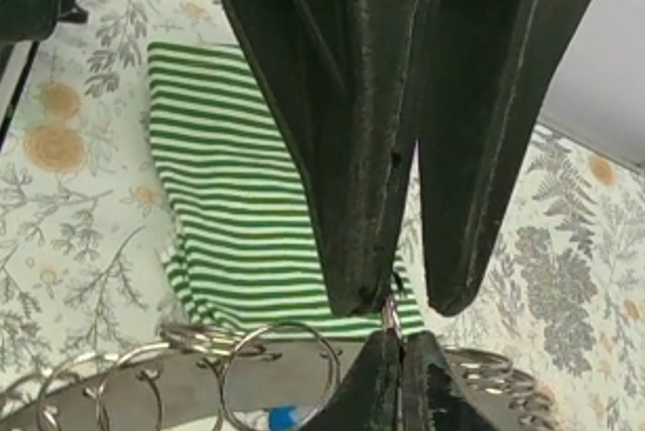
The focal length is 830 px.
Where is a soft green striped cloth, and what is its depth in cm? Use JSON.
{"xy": [244, 272], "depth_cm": 57.6}
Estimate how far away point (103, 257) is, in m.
0.531
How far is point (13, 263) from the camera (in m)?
0.496
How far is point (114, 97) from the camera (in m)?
0.593
